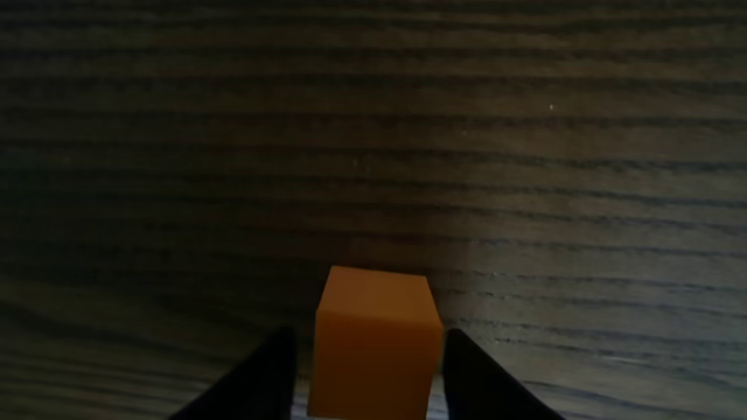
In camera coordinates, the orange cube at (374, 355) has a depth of 8 centimetres.
